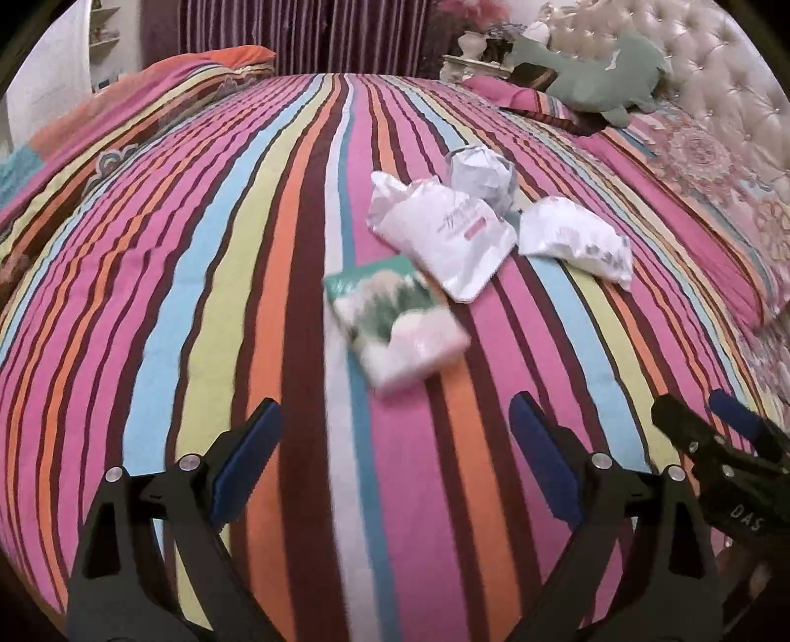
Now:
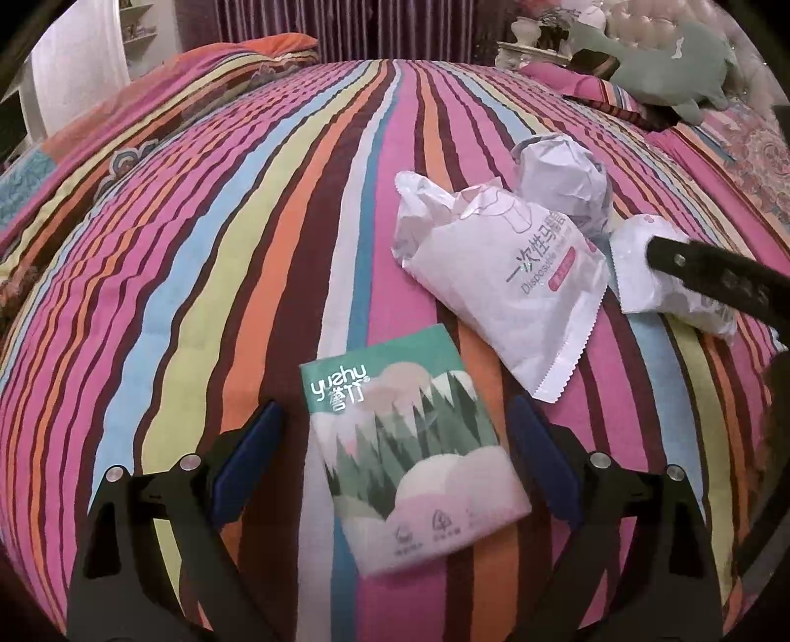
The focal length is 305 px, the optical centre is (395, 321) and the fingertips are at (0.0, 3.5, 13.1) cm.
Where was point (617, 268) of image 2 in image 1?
[521, 231]
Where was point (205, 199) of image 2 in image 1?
[207, 192]
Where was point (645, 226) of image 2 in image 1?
[548, 204]
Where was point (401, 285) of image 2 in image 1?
[373, 240]
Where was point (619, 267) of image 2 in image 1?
[522, 230]
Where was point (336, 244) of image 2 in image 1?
[326, 222]
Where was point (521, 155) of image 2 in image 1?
[451, 160]
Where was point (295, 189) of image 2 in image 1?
[285, 186]
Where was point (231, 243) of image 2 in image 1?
[242, 222]
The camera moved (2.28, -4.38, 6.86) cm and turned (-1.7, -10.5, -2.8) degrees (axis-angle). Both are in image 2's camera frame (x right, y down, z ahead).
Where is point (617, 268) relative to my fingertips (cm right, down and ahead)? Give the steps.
In image 1: (521, 231)
Lens distortion: noticeable, but triangulation still works here
Without the rotation = (521, 231) rotated by (1.7, 10.5, 2.8) degrees = (600, 220)
Shift in y = 220 − 268 = -48 px
Pixels from centre = 220 − 321 = -101 px
Depth = (focal length × move down − pixels from centre × move ahead) / shift = (305 × (-4.38) − (-101) × 6.86) / (-48) = (-1335.9 − (-692.86)) / (-48) = -643.04 / (-48) = 13.4 cm
Right of the camera ≈ 12.3 cm
Down from the camera ≈ -2.9 cm
From the fingertips = (right, down, depth) − fingertips = (12.3, -2.9, 13.4) − (0.0, 3.5, 13.1) = (12.3, -6.4, 0.3) cm
Between the fingers? no
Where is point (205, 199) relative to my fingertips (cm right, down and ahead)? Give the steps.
In image 1: (207, 192)
Lens distortion: noticeable, but triangulation still works here
Without the rotation = (207, 192) rotated by (1.7, 10.5, 2.8) degrees = (281, 186)
Shift in x = 281 − 205 = 76 px
Pixels from centre = 281 − 395 = -114 px
Depth = (focal length × move right − pixels from centre × move ahead) / shift = (305 × 2.28 − (-114) × 6.86) / 76 = (695.4 − (-782.04)) / 76 = 1477.44 / 76 = 19.4 cm
Right of the camera ≈ -15.1 cm
Down from the camera ≈ -9.7 cm
From the fingertips = (right, down, depth) − fingertips = (-15.1, -9.7, 19.4) − (0.0, 3.5, 13.1) = (-15.1, -13.2, 6.3) cm
Between the fingers? no
